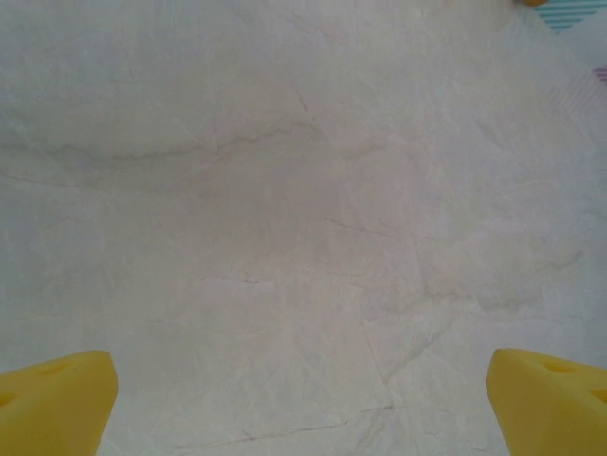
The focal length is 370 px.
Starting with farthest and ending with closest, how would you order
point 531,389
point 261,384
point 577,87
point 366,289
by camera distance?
point 577,87
point 366,289
point 261,384
point 531,389

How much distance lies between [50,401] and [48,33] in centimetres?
17.0

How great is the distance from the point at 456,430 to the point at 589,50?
1.585 feet

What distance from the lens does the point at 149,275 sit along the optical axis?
0.177 metres

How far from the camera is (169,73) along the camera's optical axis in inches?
7.63

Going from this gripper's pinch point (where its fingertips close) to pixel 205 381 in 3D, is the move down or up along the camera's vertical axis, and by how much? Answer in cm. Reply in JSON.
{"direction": "down", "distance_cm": 4.0}

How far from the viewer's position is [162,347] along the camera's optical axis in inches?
6.89

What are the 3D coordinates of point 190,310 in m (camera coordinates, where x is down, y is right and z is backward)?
(0.040, -0.053, -0.184)

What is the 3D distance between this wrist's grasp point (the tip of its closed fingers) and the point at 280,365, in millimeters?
118

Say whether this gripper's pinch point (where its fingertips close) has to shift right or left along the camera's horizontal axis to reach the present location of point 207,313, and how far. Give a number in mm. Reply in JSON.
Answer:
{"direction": "left", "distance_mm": 47}

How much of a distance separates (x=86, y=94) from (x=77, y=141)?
23 mm

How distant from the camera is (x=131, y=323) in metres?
0.170

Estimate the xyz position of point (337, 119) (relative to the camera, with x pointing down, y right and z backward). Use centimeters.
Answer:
(-7.3, 2.6, -24.6)

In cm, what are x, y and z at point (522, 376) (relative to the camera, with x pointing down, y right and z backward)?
(3.2, 4.9, -8.0)

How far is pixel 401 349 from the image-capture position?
24.8cm

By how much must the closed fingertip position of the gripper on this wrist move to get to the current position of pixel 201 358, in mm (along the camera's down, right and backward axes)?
(29, -48, -90)

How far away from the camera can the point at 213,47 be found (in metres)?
0.208

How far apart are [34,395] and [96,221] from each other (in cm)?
11.6

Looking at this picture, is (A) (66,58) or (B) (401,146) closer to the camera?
(A) (66,58)

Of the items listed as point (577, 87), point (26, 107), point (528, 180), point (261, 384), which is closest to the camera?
point (26, 107)

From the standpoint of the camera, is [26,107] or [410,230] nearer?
[26,107]

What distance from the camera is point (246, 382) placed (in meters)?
0.193

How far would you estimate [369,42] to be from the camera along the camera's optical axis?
10.67 inches

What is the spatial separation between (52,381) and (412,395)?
0.229m

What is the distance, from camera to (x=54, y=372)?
0.250ft

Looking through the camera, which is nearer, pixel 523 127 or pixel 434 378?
pixel 434 378

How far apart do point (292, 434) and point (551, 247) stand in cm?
31.1
